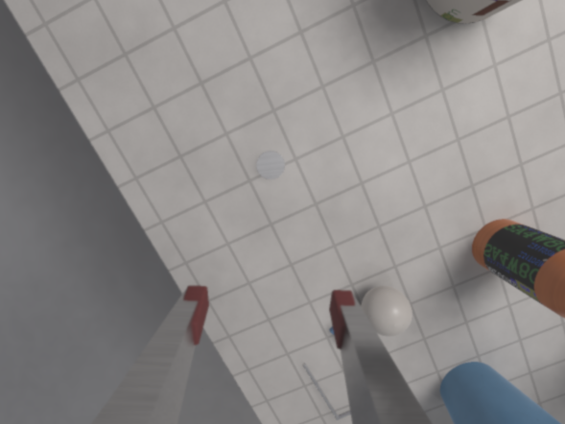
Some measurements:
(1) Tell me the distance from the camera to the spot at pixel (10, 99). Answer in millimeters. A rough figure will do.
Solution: Depth: 632 millimeters.
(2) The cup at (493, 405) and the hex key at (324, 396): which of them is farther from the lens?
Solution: The more distant is the hex key.
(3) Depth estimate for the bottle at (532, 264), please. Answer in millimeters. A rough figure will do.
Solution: Somewhere near 207 millimeters.
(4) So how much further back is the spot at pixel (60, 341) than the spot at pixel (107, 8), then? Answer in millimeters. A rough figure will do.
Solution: 314 millimeters, approximately.
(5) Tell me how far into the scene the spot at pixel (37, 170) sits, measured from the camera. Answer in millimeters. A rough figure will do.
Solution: Depth: 625 millimeters.
